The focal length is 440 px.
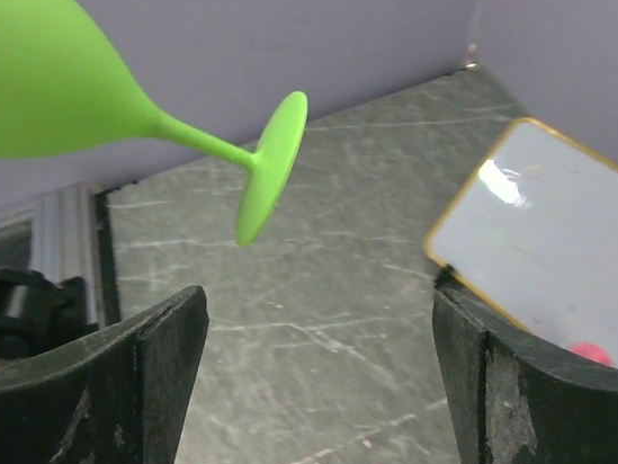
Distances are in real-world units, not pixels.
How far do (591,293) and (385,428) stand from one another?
0.277 m

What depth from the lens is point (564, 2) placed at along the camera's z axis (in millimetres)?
572

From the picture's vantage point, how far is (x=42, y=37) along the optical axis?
0.147 m

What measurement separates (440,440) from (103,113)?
47.1 cm

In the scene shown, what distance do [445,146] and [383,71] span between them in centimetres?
19.4

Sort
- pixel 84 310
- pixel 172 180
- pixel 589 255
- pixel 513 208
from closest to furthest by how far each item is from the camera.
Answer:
pixel 589 255
pixel 513 208
pixel 84 310
pixel 172 180

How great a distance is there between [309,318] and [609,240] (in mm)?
367

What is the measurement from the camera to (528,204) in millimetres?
517

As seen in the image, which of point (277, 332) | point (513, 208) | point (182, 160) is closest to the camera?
point (513, 208)

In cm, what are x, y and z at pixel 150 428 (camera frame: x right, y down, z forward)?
(-3.7, 4.5, 10.3)

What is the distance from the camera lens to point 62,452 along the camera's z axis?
0.236 feet

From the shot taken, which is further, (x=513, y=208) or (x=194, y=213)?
(x=194, y=213)

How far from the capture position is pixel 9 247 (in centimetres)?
74.9

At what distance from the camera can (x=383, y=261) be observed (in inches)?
24.05

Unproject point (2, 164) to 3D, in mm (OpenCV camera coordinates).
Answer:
(-471, -103, 709)

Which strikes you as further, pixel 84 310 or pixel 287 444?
pixel 84 310

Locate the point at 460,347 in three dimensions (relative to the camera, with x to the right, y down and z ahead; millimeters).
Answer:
(37, 28, 106)

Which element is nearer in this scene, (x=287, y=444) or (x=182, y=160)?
(x=287, y=444)

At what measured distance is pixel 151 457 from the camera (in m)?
0.103

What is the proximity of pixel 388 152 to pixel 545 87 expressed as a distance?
0.850 ft

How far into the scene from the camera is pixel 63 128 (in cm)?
16.1

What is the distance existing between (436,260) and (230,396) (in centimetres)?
31.1

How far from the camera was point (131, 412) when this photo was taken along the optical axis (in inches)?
3.72
